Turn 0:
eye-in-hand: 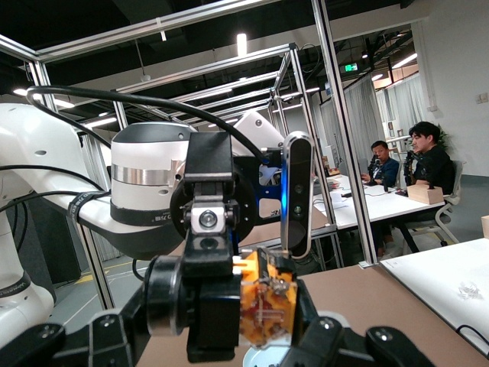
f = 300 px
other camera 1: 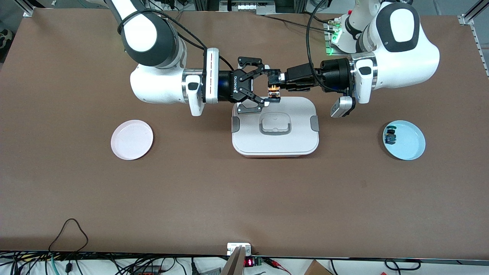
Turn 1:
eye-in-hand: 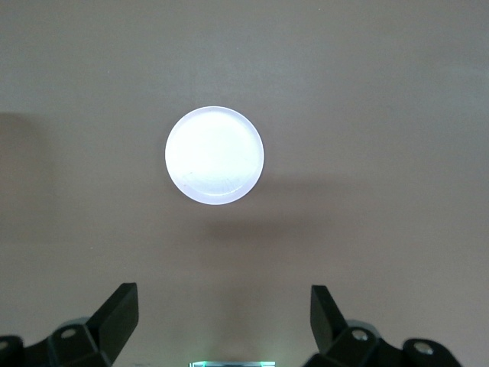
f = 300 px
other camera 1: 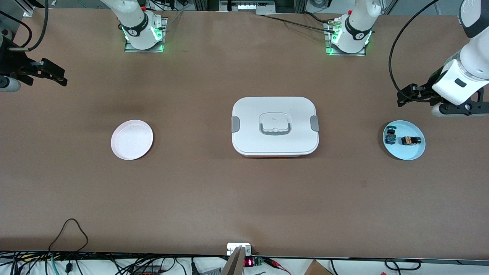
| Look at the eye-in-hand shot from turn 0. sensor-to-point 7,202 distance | 47.7 cm. |
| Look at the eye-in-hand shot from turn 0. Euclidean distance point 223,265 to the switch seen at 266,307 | 2.5 cm. |
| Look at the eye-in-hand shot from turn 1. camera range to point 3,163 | 57.0 cm. |
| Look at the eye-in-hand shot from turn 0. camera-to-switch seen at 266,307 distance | 12.3 cm. |
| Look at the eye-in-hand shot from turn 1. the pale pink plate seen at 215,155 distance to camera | 56.9 cm. |
